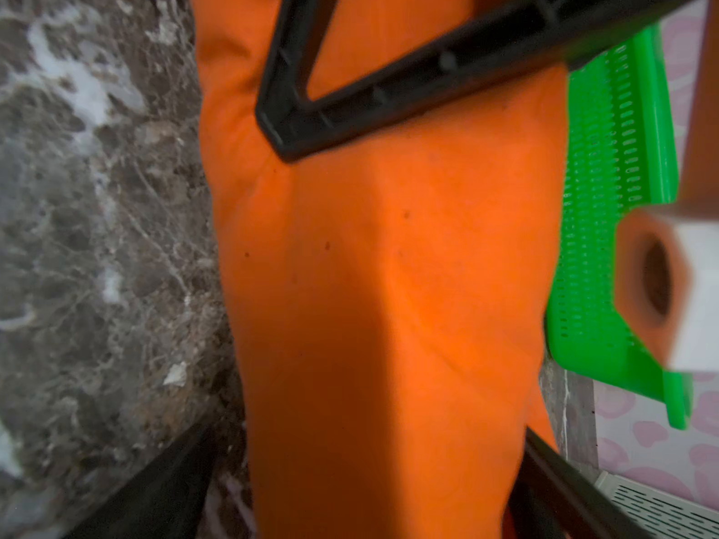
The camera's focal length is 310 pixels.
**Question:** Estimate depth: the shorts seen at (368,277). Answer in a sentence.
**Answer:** The shorts seen at (368,277) have a depth from the camera of 2.4 in.

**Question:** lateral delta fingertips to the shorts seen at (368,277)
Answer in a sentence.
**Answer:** The lateral move that lines the hand up with the shorts seen at (368,277) is 0.1 in to the right.

